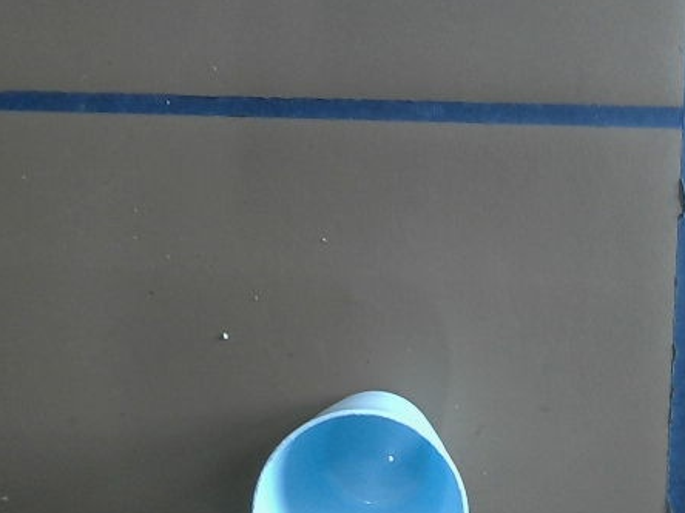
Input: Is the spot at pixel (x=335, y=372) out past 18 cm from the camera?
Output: yes
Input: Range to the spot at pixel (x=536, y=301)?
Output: about 32.6 cm
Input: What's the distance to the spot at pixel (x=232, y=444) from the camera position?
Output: about 34.3 cm
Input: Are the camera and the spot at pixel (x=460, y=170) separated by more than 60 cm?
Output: no
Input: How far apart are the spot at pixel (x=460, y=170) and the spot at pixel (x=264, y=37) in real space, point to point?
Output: about 11.1 cm
